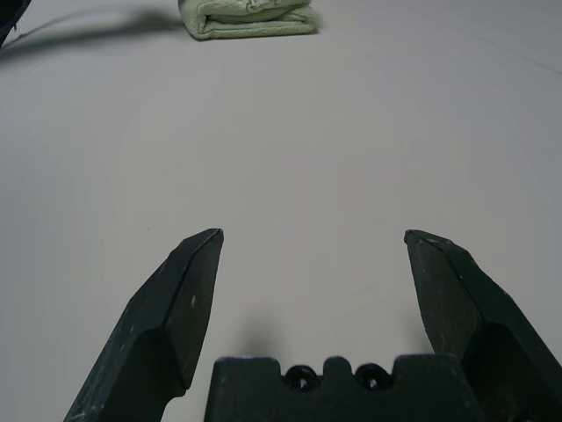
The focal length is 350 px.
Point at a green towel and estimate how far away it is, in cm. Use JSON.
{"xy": [207, 18], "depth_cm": 43.3}
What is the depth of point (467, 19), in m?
0.551
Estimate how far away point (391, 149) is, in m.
0.261
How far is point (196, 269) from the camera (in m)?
0.099
